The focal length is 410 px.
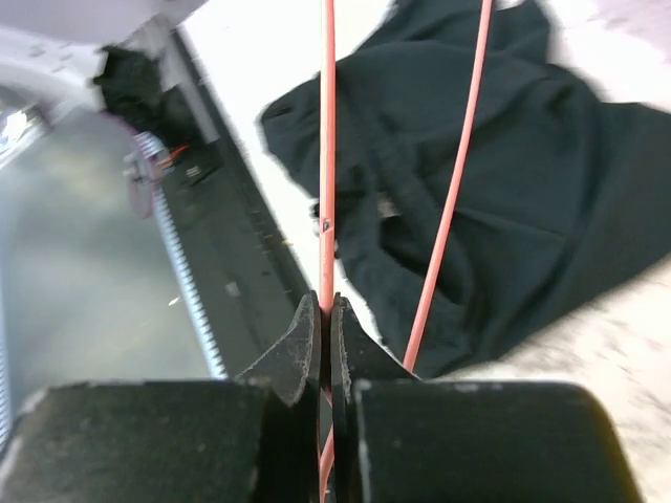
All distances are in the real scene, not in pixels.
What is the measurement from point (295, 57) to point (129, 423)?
0.639 m

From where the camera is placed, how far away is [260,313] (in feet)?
1.591

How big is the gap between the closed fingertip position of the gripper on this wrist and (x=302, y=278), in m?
0.336

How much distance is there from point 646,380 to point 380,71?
1.343 ft

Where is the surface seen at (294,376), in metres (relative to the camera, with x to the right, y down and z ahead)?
(-0.008, 0.024, 0.081)

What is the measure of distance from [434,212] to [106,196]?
53.6 cm

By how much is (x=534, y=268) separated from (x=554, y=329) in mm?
59

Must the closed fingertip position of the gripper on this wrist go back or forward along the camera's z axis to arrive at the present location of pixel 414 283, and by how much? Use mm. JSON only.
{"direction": "forward", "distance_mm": 204}

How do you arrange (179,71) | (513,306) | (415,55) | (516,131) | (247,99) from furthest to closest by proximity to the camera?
(179,71)
(247,99)
(415,55)
(516,131)
(513,306)

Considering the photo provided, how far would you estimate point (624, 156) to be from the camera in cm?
36.1

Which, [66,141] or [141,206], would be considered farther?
[66,141]

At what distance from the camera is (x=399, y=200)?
432mm

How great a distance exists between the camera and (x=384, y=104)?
482mm

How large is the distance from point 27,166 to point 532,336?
89.6 cm

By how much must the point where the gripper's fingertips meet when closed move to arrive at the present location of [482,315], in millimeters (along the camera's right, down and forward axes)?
(135, 36, 216)

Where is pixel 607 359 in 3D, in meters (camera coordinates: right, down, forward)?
(0.234, 0.092, 0.346)

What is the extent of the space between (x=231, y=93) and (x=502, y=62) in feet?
1.302

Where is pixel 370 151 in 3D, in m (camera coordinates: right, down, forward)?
(0.042, -0.115, 0.466)

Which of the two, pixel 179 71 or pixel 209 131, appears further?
pixel 179 71

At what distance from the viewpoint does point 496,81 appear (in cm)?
40.3

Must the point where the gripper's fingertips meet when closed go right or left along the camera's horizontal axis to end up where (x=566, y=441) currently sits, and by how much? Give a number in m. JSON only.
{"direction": "right", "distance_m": 0.020}

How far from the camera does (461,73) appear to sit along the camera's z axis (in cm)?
42.9

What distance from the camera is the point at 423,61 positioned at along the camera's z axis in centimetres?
45.7

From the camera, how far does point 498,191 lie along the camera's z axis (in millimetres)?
405

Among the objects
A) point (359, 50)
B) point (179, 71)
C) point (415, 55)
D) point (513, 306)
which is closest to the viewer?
point (513, 306)

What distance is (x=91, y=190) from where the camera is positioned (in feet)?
2.223

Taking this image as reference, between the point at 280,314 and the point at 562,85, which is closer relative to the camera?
the point at 562,85
